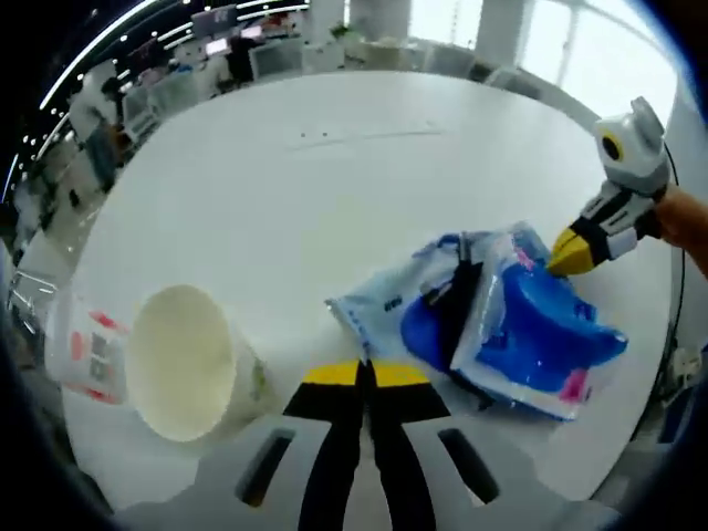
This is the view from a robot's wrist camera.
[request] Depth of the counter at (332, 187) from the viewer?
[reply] 9.7 in
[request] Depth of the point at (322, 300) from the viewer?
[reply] 6.8 in
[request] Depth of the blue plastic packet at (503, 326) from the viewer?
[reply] 4.5 in
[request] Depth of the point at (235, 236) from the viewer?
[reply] 8.0 in
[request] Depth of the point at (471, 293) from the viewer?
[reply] 5.5 in
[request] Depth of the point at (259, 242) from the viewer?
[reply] 7.9 in
